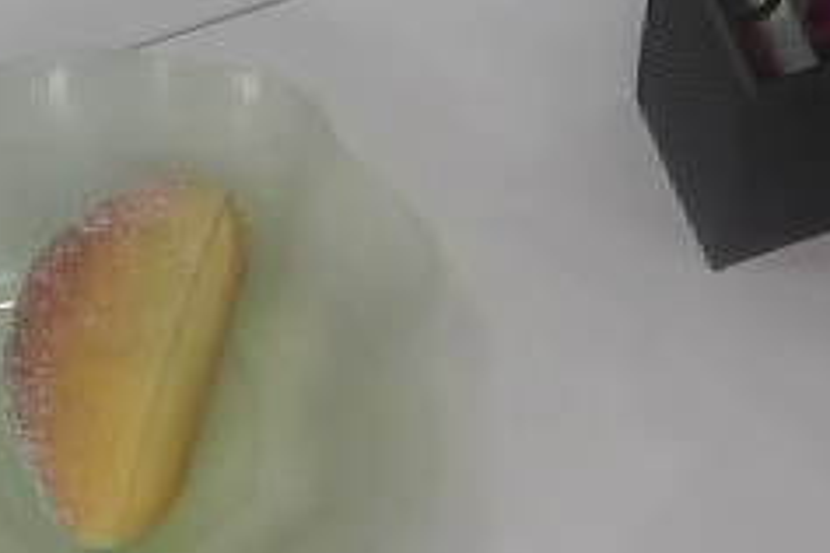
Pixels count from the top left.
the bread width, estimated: 63 millimeters.
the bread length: 105 millimeters.
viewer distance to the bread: 501 millimeters.
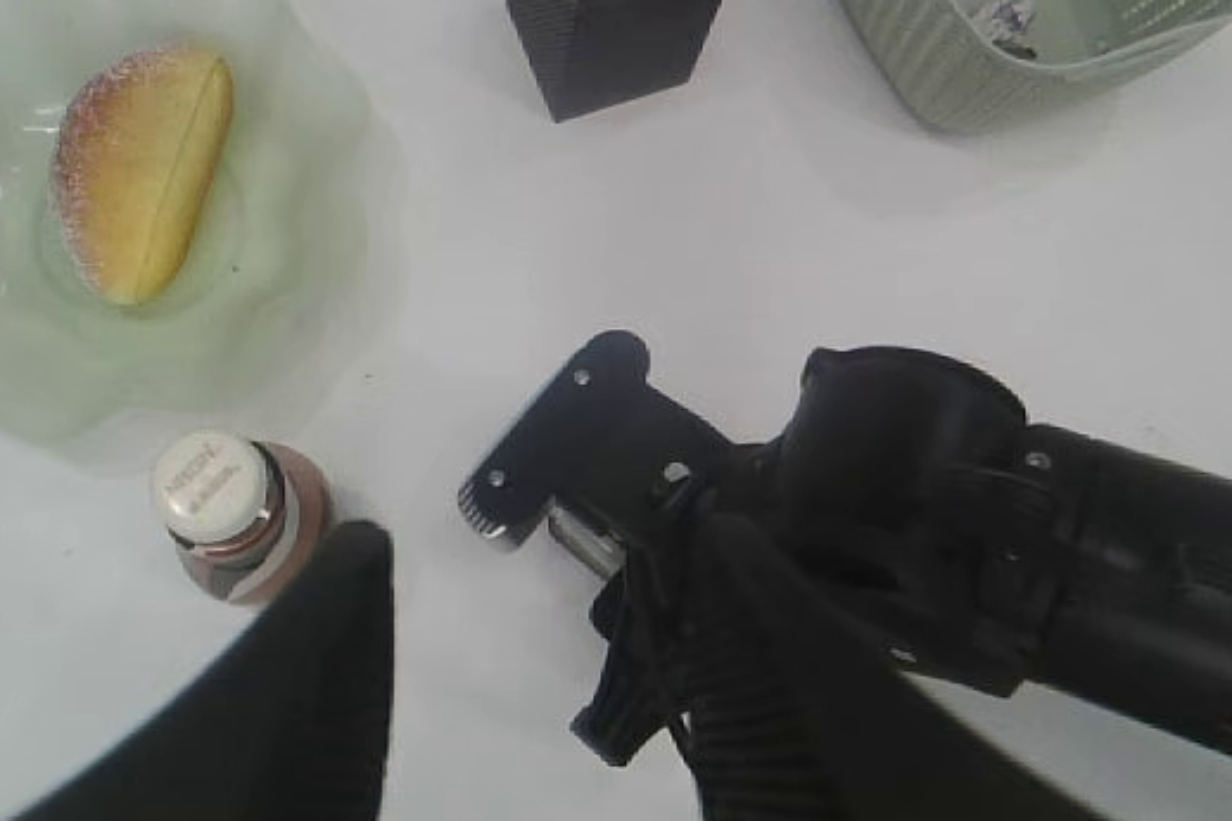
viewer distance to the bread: 483 millimeters.
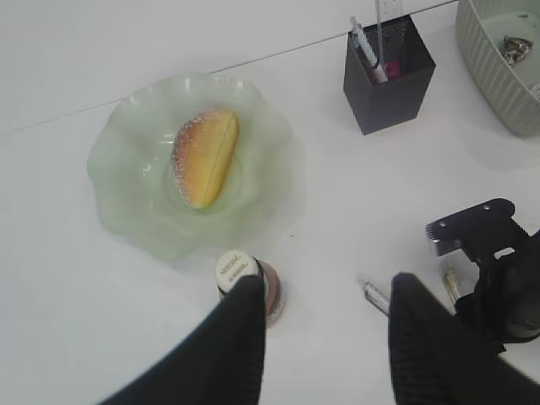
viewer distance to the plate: 539 millimeters.
